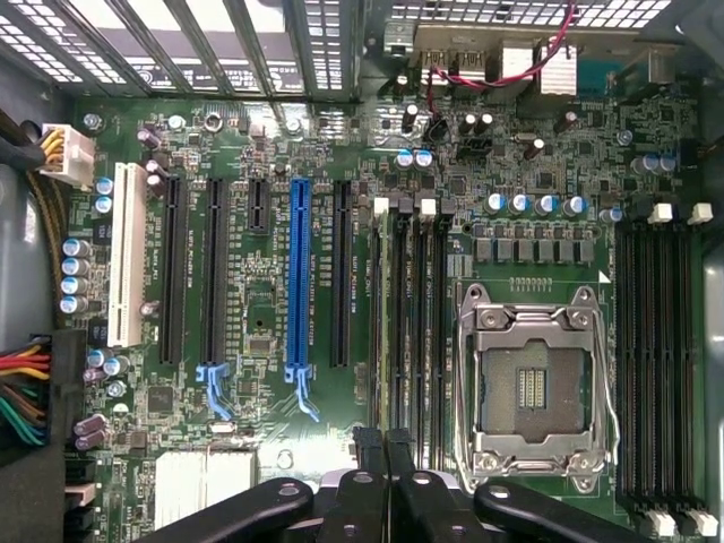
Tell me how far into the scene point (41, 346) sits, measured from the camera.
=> ~19.2 centimeters
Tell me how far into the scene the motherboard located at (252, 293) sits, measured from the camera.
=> ~22.0 centimeters
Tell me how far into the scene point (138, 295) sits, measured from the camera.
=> ~21.3 centimeters
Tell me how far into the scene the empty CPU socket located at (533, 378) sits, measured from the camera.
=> ~22.0 centimeters
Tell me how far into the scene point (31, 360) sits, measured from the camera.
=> ~18.5 centimeters
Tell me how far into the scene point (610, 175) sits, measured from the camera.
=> ~22.9 centimeters
